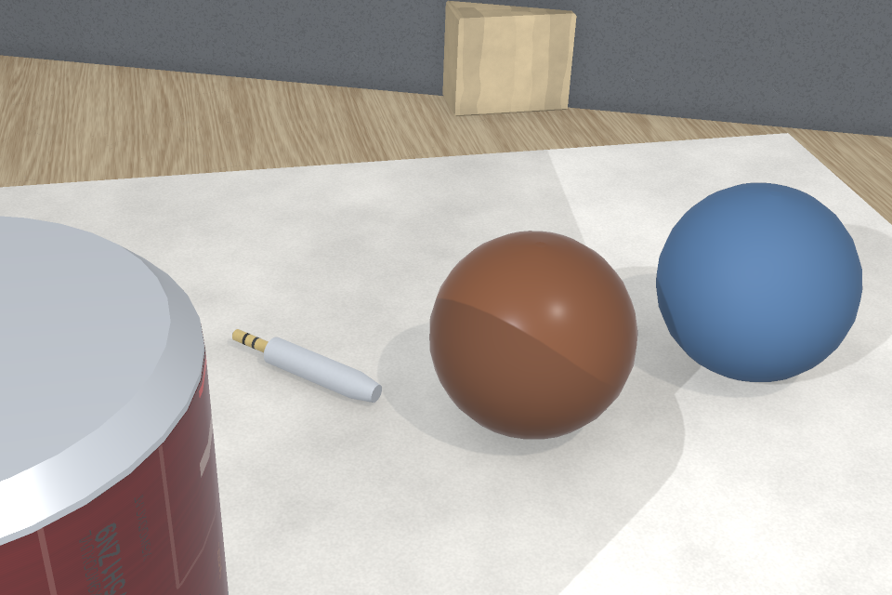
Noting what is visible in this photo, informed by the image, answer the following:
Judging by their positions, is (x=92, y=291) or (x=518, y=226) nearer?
(x=92, y=291)

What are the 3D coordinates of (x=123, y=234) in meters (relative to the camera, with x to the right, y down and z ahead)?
(-0.109, -0.021, 0.390)

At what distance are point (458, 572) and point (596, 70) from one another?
7.419 feet

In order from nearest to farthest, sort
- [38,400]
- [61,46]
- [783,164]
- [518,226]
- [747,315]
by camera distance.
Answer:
1. [38,400]
2. [747,315]
3. [518,226]
4. [783,164]
5. [61,46]

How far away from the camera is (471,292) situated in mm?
281

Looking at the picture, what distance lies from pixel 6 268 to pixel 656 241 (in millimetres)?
273

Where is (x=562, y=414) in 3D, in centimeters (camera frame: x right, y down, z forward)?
(2.8, 2.8, 28.1)

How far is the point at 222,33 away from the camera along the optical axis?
2.521 meters

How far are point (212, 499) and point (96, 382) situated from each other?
2.9 cm

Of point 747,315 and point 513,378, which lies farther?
point 747,315

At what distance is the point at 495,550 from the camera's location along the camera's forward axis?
27.1cm

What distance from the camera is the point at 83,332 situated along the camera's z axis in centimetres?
14.8

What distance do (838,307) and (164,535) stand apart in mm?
211

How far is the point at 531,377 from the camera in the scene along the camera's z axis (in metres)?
0.274

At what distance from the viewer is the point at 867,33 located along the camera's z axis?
2311mm

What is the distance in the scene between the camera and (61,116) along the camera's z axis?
2.361 m

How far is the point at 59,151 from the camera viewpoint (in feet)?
7.303

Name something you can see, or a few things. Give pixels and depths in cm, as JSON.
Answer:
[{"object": "ball", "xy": [759, 282], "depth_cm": 29.6}]
